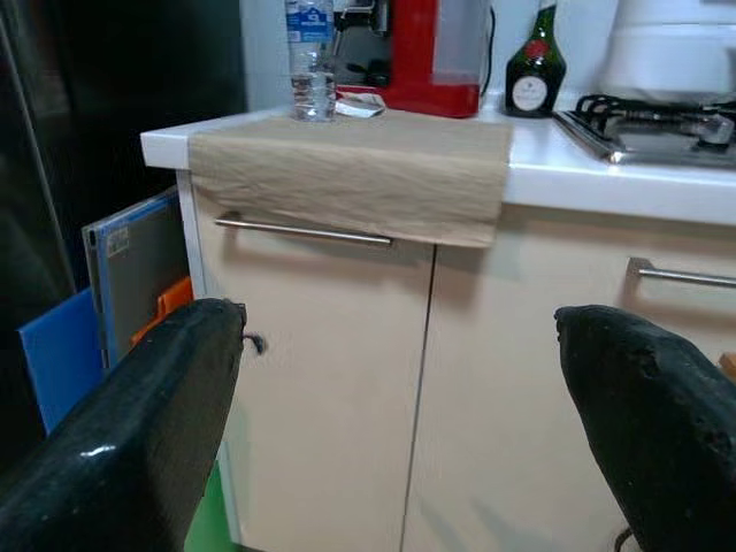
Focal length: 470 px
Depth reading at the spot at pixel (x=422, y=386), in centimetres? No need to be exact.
57 centimeters.
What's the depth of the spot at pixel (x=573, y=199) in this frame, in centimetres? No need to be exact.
42 centimeters.
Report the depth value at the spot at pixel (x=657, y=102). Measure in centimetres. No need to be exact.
66 centimeters.
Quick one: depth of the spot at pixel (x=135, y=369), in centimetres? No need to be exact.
7 centimeters.
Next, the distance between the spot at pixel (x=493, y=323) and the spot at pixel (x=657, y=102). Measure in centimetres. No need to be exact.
43 centimeters.
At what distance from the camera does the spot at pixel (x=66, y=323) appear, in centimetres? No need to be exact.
48 centimeters.
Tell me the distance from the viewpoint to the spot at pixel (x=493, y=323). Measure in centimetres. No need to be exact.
51 centimeters.
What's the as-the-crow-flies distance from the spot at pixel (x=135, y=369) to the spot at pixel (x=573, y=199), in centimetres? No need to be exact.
42 centimeters.
